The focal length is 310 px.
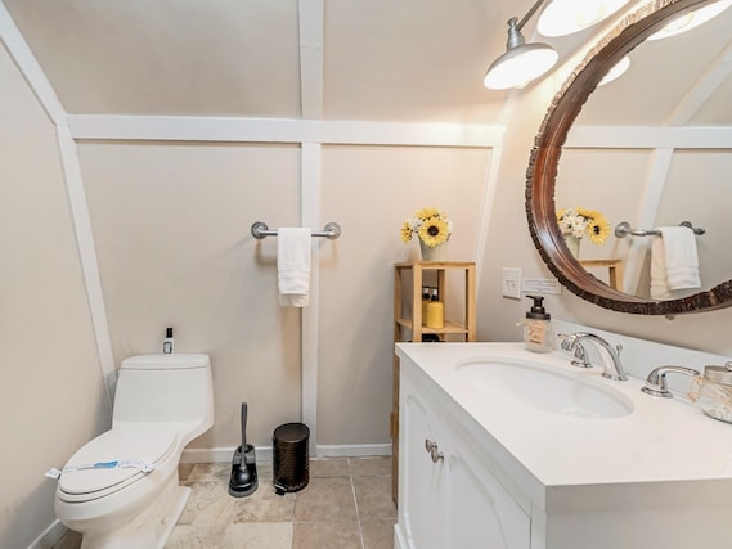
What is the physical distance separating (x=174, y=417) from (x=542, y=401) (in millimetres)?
1487

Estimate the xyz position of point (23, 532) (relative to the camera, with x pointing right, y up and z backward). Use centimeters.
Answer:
(-120, -91, -102)

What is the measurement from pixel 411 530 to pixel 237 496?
0.85m

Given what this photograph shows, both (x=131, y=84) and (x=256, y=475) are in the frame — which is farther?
(x=256, y=475)

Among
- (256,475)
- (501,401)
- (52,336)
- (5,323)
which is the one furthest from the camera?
(256,475)

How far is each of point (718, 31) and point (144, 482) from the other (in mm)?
1943

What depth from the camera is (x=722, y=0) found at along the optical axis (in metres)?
0.71

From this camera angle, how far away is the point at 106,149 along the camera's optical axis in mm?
1350

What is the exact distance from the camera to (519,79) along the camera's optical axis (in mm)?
1075

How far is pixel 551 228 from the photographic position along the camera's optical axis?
3.77 ft

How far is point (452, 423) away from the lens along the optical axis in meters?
0.71

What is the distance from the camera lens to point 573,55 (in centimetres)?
110

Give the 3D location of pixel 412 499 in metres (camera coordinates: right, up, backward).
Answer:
(0.14, -0.71, -0.98)

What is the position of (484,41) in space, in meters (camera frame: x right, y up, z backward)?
(0.44, 0.88, -1.21)

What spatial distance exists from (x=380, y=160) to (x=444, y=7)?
600 mm

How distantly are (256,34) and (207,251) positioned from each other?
0.94m

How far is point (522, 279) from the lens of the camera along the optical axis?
1.30 m

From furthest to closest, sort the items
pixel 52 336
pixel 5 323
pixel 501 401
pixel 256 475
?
pixel 256 475 > pixel 52 336 > pixel 5 323 > pixel 501 401

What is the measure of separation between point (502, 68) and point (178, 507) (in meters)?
2.09

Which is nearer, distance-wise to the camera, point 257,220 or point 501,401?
point 501,401

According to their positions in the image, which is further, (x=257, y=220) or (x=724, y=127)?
(x=257, y=220)

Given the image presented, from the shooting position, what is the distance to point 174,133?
4.49 ft

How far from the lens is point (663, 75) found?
32.8 inches
